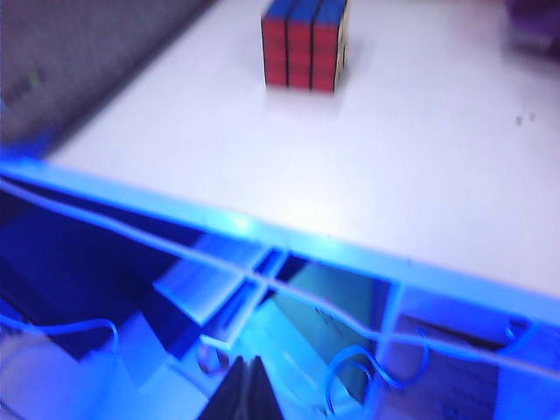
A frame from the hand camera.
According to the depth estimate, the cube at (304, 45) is 29.0 cm from the camera.
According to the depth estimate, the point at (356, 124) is 29.9 cm from the camera.
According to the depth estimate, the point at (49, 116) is 27.4 cm from the camera.
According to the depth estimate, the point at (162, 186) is 25.9 cm from the camera.
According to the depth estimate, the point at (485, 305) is 21.0 cm from the camera.
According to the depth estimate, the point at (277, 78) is 31.6 cm from the camera.
